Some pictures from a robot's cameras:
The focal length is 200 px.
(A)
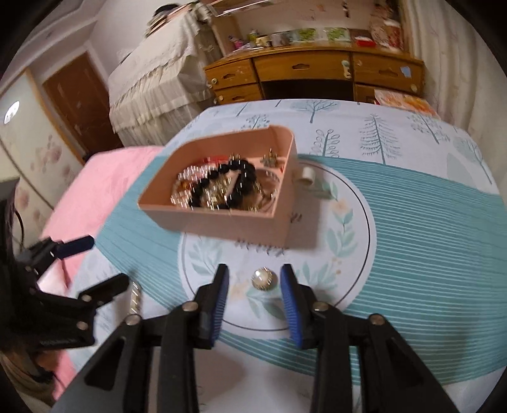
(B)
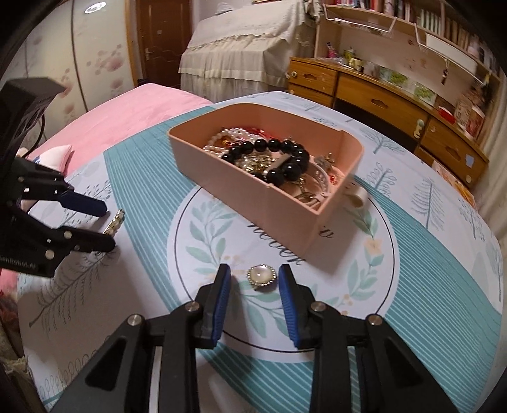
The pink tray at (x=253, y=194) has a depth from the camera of 13 centimetres.
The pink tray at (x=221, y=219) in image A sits 16 centimetres from the camera.
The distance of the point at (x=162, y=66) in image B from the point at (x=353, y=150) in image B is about 343 centimetres.
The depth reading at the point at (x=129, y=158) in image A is 80 centimetres.
